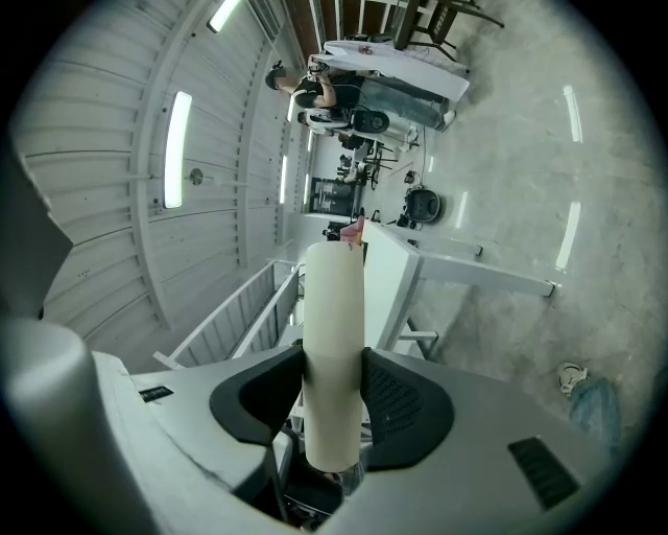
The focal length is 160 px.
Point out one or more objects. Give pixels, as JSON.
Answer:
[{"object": "roll", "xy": [335, 335]}]

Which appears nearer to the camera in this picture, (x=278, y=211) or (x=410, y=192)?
(x=410, y=192)

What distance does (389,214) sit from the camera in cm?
265.2

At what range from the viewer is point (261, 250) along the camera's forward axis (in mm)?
3853

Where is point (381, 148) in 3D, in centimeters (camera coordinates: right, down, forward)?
(101.5, -257.3, 291.7)

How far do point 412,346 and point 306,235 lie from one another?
4.622 metres

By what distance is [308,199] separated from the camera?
4906 mm

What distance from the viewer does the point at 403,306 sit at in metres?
0.309

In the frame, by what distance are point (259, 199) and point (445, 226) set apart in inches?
142.53

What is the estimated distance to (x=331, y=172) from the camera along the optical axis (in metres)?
4.710

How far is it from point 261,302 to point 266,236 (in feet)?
8.302

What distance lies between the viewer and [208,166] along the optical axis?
164.3cm

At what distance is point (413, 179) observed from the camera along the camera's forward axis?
1.728 metres

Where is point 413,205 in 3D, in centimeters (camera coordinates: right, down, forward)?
(78.7, -61.4, 142.7)

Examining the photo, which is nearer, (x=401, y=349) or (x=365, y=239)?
(x=365, y=239)

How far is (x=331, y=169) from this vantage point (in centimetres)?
467.3

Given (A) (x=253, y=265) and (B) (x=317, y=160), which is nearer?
(A) (x=253, y=265)

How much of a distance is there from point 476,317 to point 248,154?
3554 mm
